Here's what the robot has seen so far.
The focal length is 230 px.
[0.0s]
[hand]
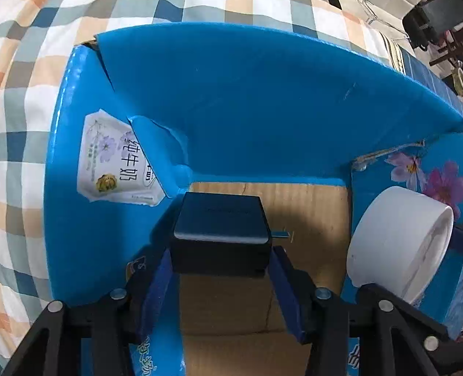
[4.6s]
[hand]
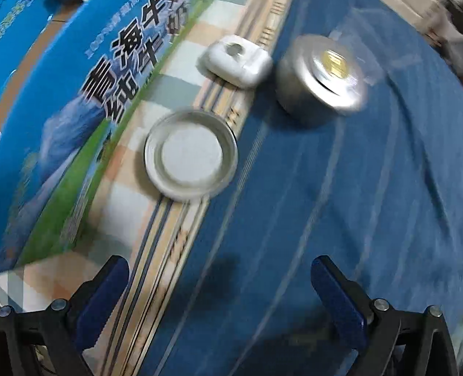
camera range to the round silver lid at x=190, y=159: 165 millimetres
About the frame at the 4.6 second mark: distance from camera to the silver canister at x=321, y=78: 136 millimetres
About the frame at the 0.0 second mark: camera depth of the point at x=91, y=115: 81 millimetres
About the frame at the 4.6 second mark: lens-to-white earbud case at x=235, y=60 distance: 163 millimetres
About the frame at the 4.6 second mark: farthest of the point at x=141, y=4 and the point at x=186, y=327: the point at x=186, y=327
